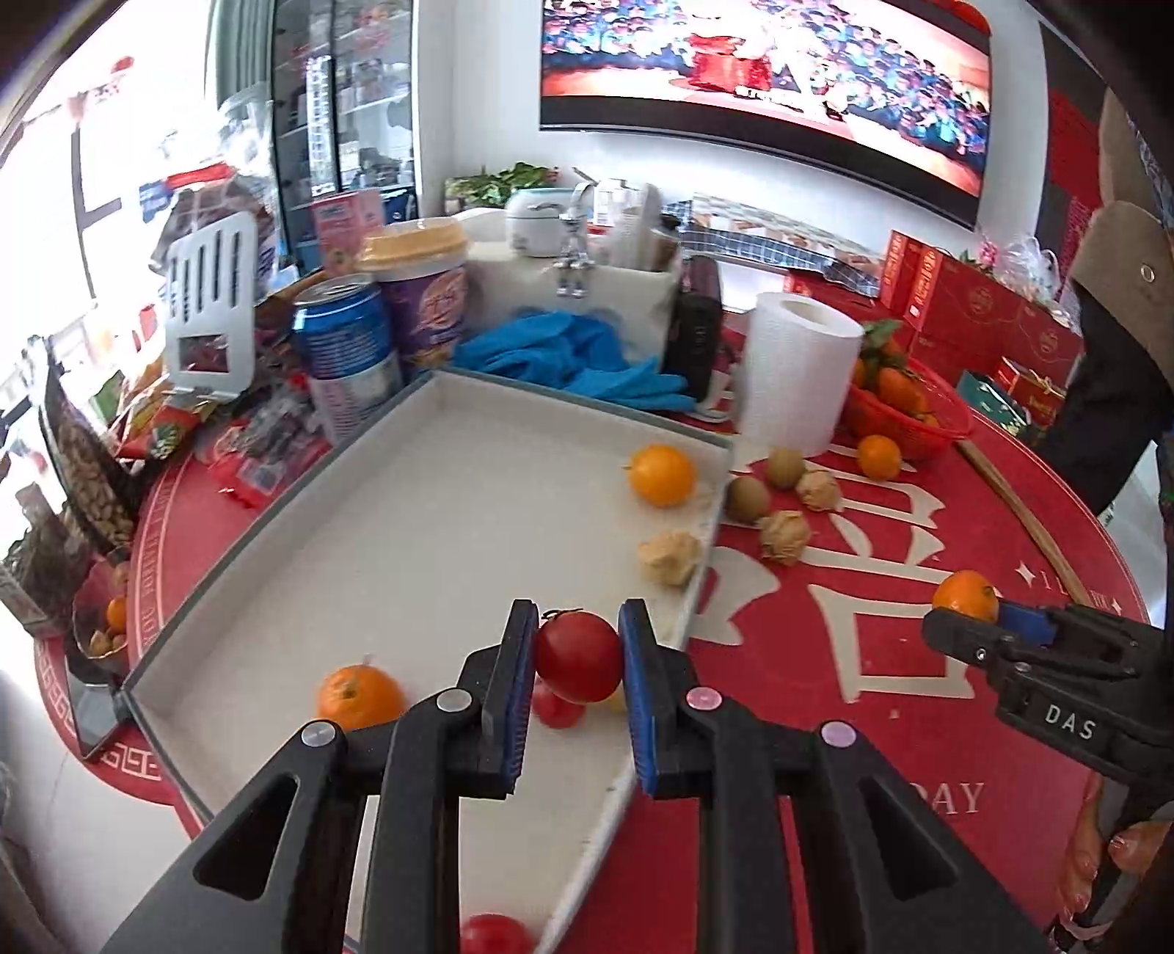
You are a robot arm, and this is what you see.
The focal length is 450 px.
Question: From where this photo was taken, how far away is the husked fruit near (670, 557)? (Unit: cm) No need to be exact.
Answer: Close to 20 centimetres.

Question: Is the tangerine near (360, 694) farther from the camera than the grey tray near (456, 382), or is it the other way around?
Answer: It's the grey tray.

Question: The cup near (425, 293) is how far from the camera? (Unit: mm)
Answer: Looks like 262 millimetres.

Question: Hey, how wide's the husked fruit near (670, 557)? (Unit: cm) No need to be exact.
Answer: I'd put it at 3 centimetres.

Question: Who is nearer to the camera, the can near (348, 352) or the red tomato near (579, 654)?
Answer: The red tomato, it seems.

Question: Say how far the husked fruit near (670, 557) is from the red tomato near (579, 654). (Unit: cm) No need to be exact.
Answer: About 10 centimetres.

